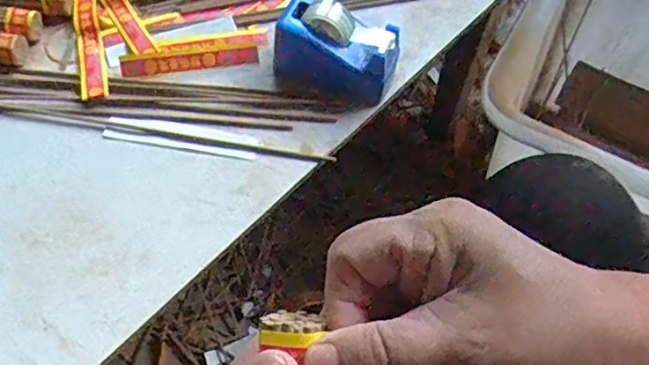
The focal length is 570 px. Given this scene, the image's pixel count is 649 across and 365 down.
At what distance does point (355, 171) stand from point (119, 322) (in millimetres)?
564

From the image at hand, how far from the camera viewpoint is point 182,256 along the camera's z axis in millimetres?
406

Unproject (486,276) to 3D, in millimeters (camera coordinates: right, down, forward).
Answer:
(52, 30, 186)

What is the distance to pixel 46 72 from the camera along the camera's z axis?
47.6 cm

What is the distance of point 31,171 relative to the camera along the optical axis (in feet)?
1.41

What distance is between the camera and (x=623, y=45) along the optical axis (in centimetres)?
90.3

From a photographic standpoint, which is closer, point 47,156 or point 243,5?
point 47,156

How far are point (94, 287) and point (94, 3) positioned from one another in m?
0.27

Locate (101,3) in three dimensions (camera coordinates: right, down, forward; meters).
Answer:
(-0.200, -0.160, 0.511)

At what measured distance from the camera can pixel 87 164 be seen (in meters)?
0.43

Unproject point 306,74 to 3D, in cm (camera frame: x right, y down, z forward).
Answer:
(-1.5, -8.8, 47.1)

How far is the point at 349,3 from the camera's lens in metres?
0.55

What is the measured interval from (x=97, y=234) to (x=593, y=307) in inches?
13.09

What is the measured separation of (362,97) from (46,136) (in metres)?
0.25

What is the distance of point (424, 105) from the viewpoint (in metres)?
1.01

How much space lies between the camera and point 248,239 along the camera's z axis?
870 mm

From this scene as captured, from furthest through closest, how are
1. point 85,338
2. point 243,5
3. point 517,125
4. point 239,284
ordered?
1. point 239,284
2. point 517,125
3. point 243,5
4. point 85,338

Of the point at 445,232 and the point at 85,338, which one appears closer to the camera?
the point at 445,232

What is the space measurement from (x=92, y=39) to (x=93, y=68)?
3.5 centimetres

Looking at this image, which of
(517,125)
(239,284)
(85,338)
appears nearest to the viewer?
(85,338)

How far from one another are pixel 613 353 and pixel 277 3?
0.43 metres

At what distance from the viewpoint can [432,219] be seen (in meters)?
0.19
